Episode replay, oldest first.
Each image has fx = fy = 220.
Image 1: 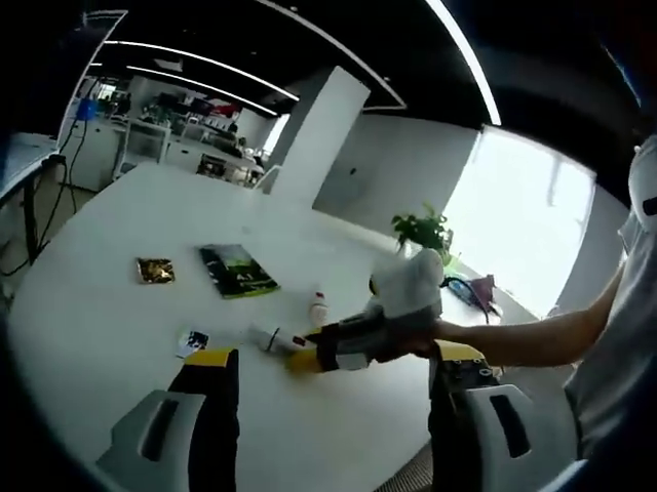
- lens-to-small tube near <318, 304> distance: 34.9 centimetres
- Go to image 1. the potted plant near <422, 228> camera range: 106.7 centimetres
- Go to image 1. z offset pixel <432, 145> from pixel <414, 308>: 242.7 centimetres
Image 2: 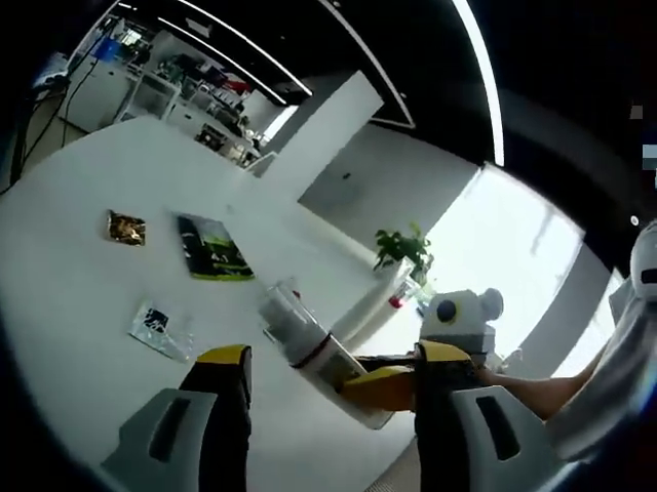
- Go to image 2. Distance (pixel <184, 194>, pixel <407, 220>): 273.6 centimetres
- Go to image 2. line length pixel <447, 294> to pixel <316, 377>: 15.2 centimetres
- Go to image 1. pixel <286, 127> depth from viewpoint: 283.2 centimetres
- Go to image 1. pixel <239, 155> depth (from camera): 259.7 centimetres
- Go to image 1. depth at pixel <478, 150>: 215.9 centimetres
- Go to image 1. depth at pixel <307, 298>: 40.1 centimetres
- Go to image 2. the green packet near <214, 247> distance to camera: 31.7 centimetres
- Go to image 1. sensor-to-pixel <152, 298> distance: 20.2 centimetres
